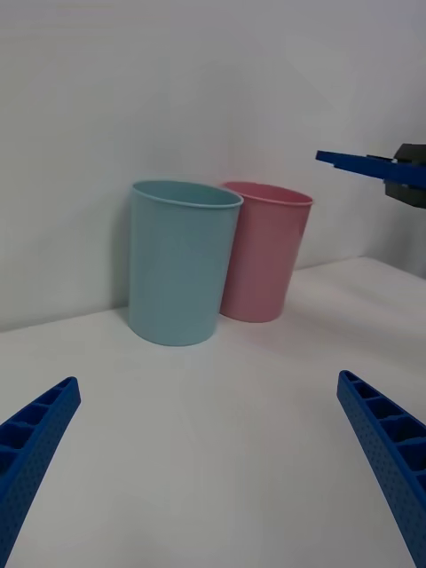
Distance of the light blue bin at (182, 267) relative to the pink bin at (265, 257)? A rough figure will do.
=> ~16 cm.
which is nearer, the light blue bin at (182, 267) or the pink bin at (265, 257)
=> The light blue bin.
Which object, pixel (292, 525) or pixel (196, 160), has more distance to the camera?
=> Pixel (196, 160).
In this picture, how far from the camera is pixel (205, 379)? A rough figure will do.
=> ~46 cm.
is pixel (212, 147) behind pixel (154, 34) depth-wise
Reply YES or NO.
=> YES.
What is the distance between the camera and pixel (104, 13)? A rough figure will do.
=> ~44 cm.
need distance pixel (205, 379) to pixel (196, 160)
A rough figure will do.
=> ~36 cm.
